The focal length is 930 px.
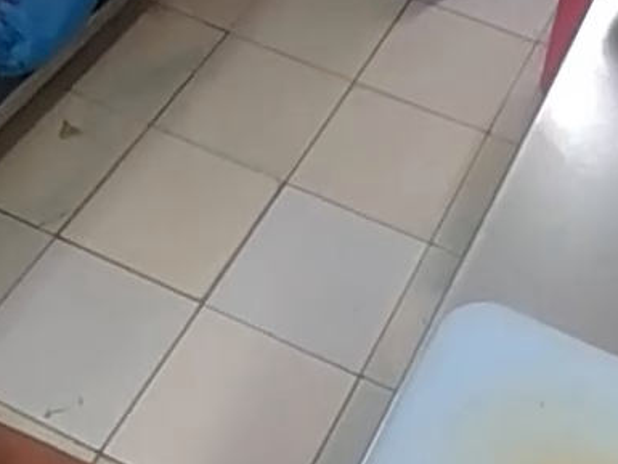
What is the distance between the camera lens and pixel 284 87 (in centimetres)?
208.4

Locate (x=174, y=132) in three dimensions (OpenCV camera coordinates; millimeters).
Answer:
(-289, -217, 2056)

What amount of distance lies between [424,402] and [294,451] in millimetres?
1021

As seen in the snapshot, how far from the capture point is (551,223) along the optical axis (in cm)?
73.3

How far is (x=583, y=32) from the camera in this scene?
0.836 metres

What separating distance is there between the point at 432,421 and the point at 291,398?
3.433ft

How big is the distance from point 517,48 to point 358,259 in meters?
0.643

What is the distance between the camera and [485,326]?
0.618 metres

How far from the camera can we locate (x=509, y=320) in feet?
2.055

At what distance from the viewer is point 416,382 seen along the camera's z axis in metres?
0.595

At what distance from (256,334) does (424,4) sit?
0.959 m

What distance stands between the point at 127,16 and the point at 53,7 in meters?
0.163

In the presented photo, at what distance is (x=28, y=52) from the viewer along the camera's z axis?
1.773 meters

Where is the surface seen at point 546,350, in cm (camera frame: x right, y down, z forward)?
(15.8, 7.9, 61.1)

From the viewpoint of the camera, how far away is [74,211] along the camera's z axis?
184.4cm

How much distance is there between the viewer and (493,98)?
196.4cm

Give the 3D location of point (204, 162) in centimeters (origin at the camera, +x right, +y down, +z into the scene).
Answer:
(-20.8, -14.1, 191.2)

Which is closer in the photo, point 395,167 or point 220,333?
point 220,333

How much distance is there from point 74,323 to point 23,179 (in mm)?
324
